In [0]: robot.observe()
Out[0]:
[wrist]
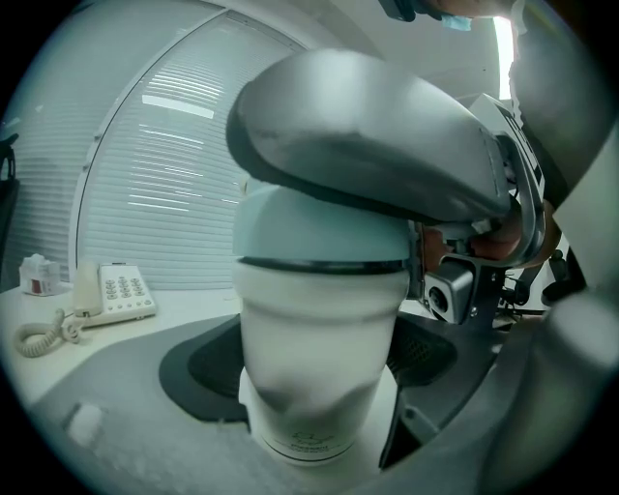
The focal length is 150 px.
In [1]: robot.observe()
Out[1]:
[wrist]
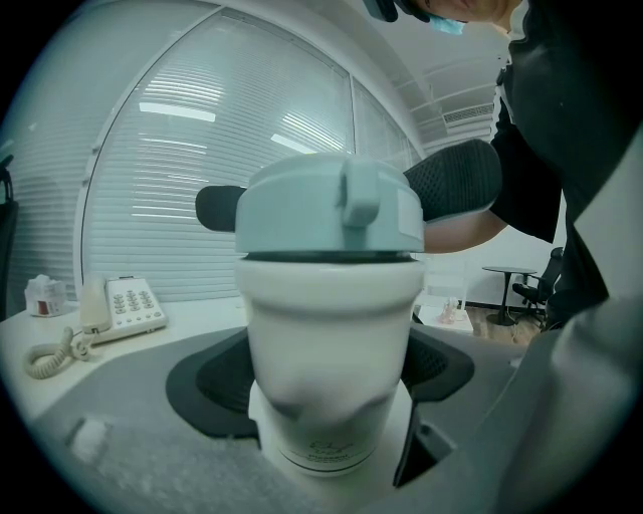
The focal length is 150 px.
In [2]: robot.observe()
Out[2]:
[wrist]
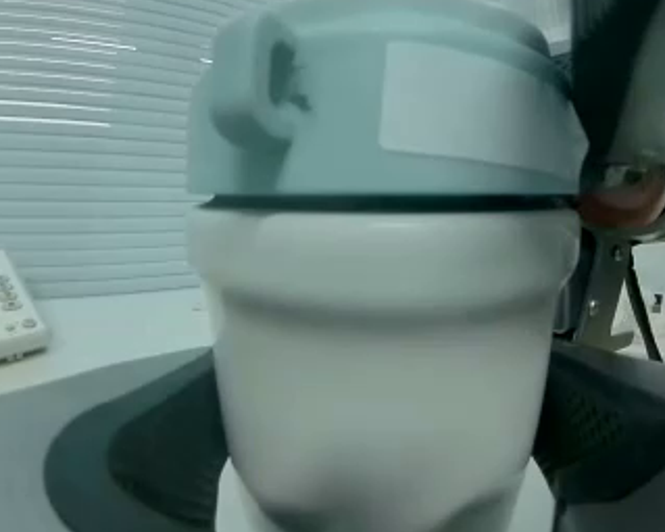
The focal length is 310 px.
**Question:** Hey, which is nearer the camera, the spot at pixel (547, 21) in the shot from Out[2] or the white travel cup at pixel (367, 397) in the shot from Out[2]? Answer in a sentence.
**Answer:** Comparing how far the spot at pixel (547, 21) in the shot from Out[2] and the white travel cup at pixel (367, 397) in the shot from Out[2] are from the camera, the nearer is the white travel cup at pixel (367, 397) in the shot from Out[2].

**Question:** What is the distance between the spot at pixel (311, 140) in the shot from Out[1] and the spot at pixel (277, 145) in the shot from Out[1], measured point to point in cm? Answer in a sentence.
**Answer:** Measured point to point, the spot at pixel (311, 140) in the shot from Out[1] and the spot at pixel (277, 145) in the shot from Out[1] are 18.9cm apart.

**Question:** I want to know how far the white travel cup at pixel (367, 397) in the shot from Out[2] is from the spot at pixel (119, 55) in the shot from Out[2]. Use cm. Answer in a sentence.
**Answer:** Measured point to point, the white travel cup at pixel (367, 397) in the shot from Out[2] and the spot at pixel (119, 55) in the shot from Out[2] are 55.2cm apart.

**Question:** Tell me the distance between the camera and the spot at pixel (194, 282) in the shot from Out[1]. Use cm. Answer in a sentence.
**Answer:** The distance from the camera to the spot at pixel (194, 282) in the shot from Out[1] is 37.3cm.

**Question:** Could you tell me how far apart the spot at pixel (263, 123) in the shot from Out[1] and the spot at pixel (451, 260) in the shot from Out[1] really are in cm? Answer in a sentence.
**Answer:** From the spot at pixel (263, 123) in the shot from Out[1] to the spot at pixel (451, 260) in the shot from Out[1] it is 174.1cm.

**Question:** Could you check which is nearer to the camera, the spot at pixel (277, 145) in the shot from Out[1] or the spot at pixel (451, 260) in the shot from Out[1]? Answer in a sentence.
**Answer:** Of the spot at pixel (277, 145) in the shot from Out[1] and the spot at pixel (451, 260) in the shot from Out[1], the shallower in depth is the spot at pixel (277, 145) in the shot from Out[1].

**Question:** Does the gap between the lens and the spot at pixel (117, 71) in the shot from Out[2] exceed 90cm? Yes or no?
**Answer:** no

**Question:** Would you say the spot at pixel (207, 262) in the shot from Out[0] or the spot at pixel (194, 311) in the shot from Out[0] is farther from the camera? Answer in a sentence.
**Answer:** Comparing the spot at pixel (207, 262) in the shot from Out[0] with the spot at pixel (194, 311) in the shot from Out[0], the object at greater depth is the spot at pixel (207, 262) in the shot from Out[0].

